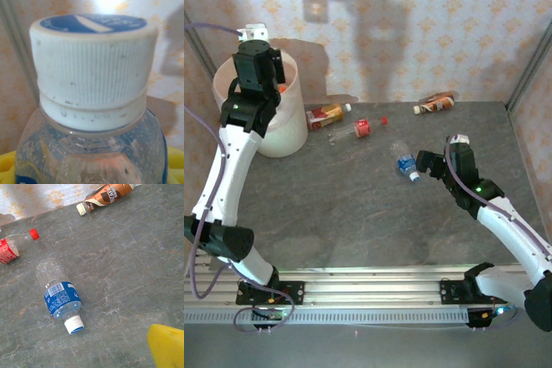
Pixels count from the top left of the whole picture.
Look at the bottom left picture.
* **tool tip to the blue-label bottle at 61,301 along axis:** 15 cm.
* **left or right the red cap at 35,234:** Left.
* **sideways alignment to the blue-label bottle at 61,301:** 2 cm left.
